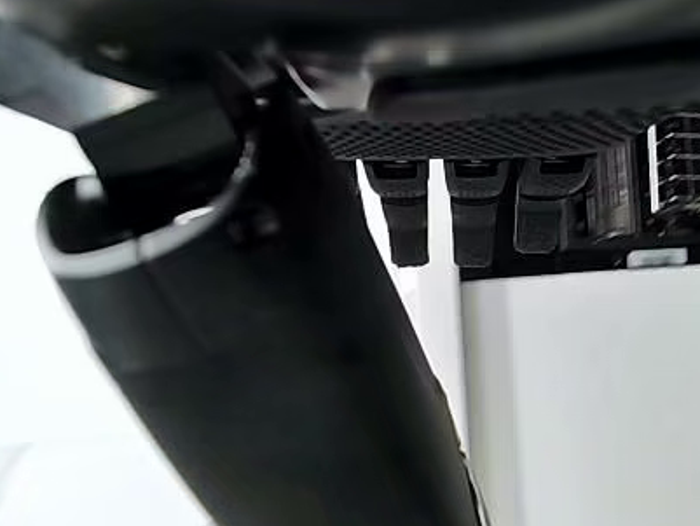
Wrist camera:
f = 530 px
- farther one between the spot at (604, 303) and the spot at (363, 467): the spot at (604, 303)
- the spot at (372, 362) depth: 5.9 cm
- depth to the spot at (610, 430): 45.7 cm
